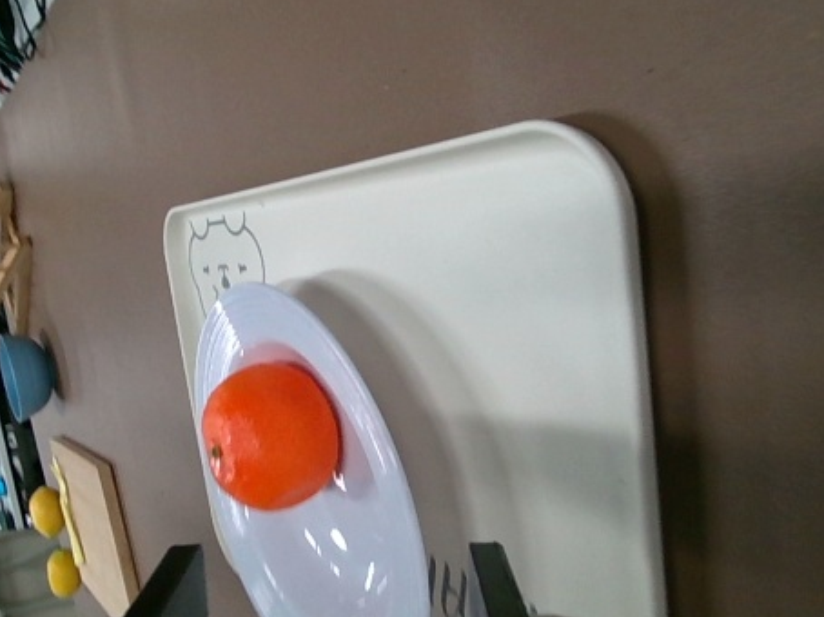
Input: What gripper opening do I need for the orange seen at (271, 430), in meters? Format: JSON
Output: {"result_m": 0.063}
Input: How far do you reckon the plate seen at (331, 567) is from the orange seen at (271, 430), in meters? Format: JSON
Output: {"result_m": 0.112}
